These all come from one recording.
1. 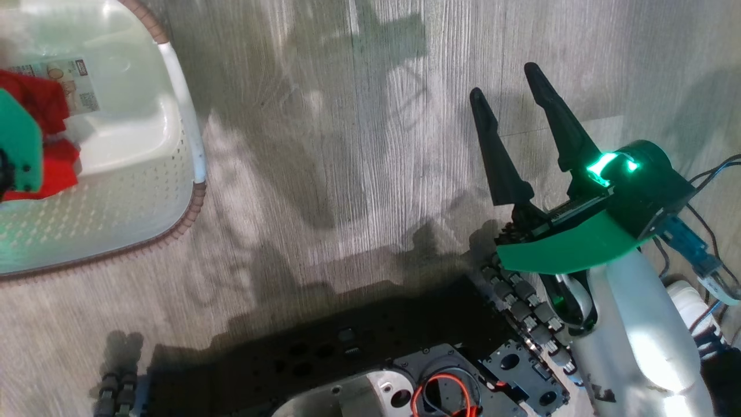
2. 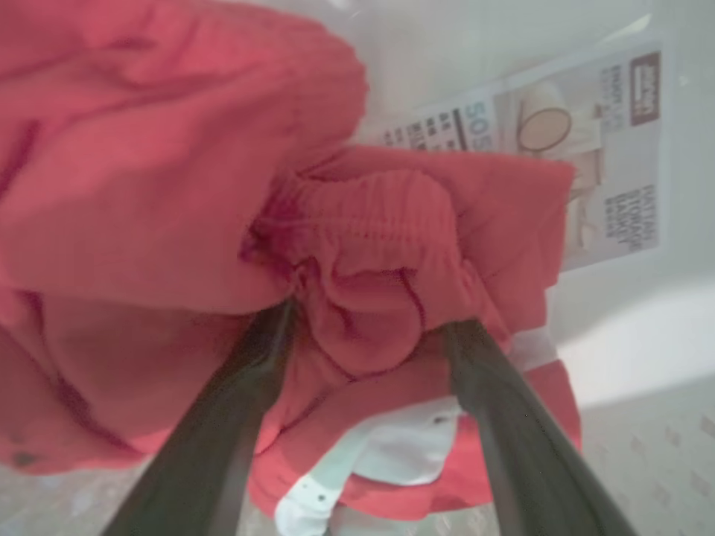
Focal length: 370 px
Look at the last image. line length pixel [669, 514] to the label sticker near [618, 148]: 12.9 cm
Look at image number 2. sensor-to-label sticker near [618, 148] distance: 10.3 cm
